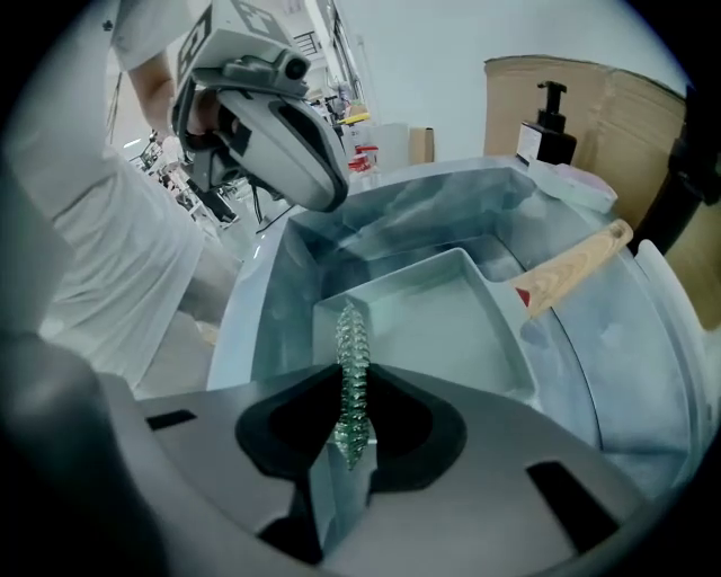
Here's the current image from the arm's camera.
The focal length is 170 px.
the depth at the scrubber at (x=352, y=337)? Give it in millimeters. ~111 millimetres
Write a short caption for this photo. Gripper holding a green scrubber over a pan
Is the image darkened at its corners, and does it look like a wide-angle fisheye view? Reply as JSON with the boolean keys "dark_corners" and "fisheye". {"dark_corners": true, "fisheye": true}
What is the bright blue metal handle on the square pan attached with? The pan's handle is not bright blue metal; it is light brown and looks like wood.
What is the depth value of the surface at (x=296, y=336)? Give it in millimeters. ~170 millimetres
So how far is the scrubber at (x=352, y=337) from the surface at (x=452, y=284)? Give it in millimeters. ~145 millimetres
